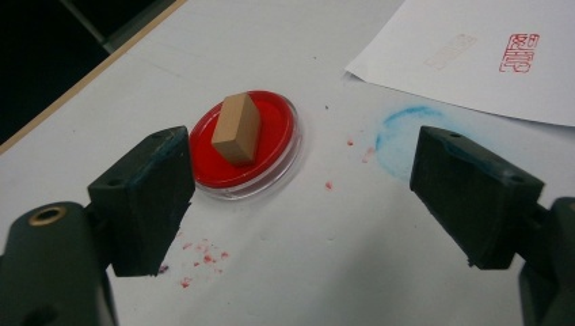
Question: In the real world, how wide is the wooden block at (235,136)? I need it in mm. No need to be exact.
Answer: 25 millimetres

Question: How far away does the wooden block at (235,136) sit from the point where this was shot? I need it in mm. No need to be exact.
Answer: 154 millimetres

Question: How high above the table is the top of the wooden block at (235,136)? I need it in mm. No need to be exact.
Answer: 37 millimetres

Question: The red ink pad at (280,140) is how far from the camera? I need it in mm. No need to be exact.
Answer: 172 millimetres

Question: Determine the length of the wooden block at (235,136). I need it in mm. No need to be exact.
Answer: 40 millimetres

